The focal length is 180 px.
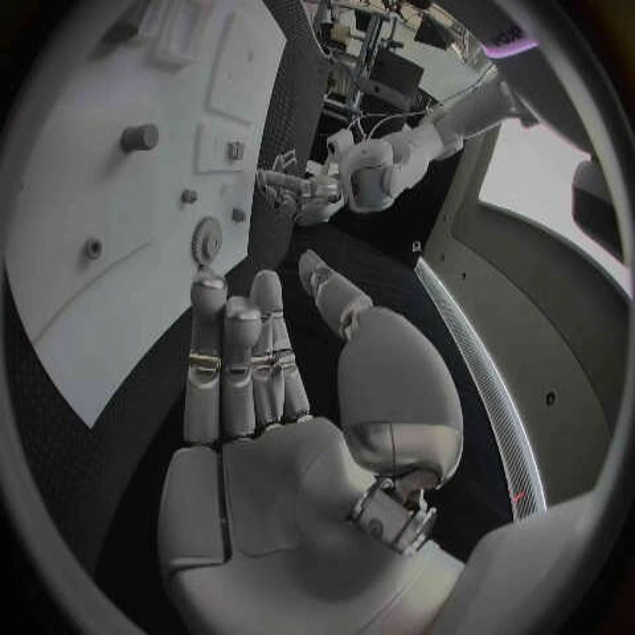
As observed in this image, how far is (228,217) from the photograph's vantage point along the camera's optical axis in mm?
269

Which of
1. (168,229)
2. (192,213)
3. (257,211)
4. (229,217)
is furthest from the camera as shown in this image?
(257,211)

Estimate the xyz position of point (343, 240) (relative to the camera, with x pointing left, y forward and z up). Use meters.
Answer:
(-0.446, 2.502, 0.909)

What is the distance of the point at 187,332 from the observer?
25.2 cm

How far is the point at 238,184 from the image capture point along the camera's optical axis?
0.259 meters

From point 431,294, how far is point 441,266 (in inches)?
12.90

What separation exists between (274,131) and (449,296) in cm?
221.1

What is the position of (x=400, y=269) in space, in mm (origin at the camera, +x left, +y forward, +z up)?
(-1296, 2426, 573)

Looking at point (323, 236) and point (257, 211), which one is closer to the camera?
point (257, 211)

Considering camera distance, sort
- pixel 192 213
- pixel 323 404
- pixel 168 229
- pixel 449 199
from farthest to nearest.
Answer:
pixel 449 199
pixel 323 404
pixel 192 213
pixel 168 229

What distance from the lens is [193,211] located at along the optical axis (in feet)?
0.609

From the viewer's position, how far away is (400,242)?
7.912 feet

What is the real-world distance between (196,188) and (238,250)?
6.92 inches

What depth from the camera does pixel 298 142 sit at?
430 mm

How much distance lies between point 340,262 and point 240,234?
5.743 ft

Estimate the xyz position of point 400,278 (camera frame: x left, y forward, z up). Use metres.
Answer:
(-1.170, 2.200, 0.418)

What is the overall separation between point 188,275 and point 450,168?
300.1 centimetres

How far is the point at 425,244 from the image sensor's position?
233.4cm

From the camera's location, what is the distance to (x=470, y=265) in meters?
1.400

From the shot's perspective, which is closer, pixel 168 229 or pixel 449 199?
pixel 168 229

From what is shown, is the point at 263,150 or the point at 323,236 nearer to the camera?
the point at 263,150

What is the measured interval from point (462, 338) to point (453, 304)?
0.360 meters

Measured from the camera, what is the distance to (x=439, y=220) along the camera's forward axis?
80.08 inches
